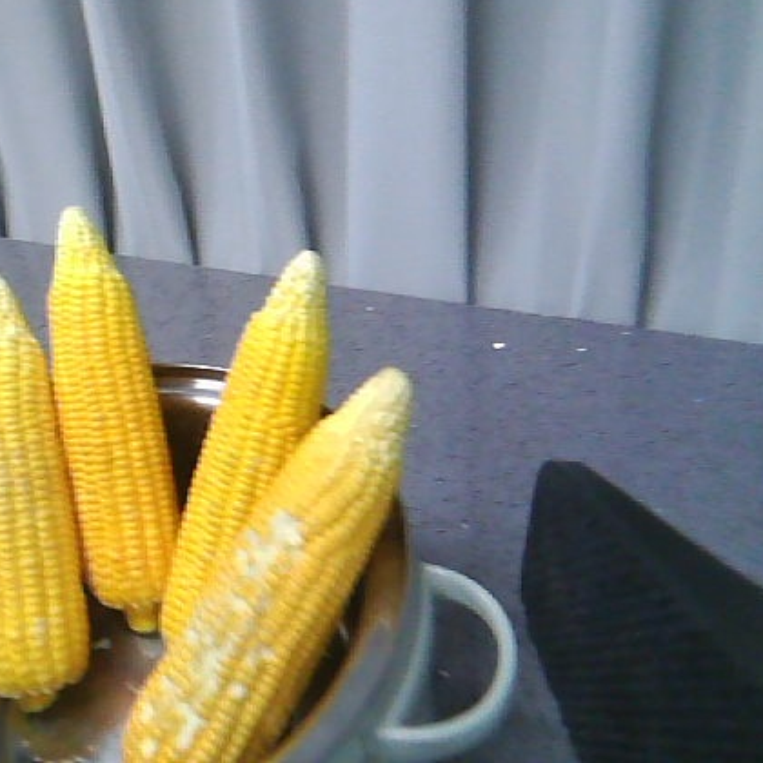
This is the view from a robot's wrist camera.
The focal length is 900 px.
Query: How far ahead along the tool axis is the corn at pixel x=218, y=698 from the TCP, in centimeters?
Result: approx. 14.5 centimeters
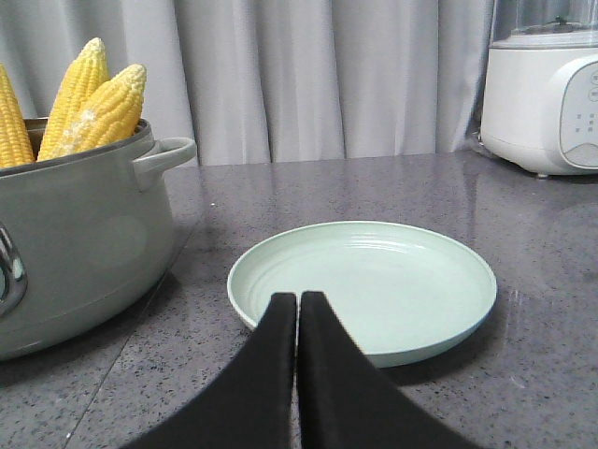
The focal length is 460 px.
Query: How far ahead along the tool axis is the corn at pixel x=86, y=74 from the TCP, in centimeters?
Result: approx. 33.5 centimeters
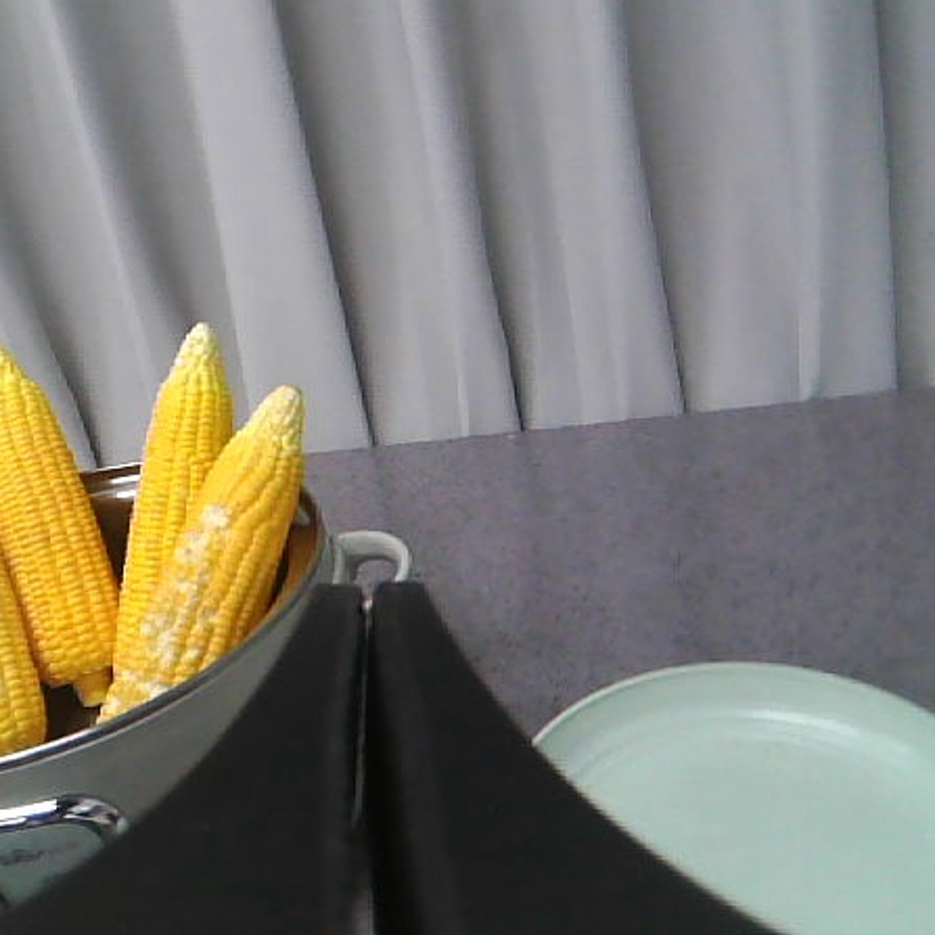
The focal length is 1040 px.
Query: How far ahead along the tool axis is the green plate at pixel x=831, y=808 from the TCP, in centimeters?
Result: approx. 22.7 centimeters
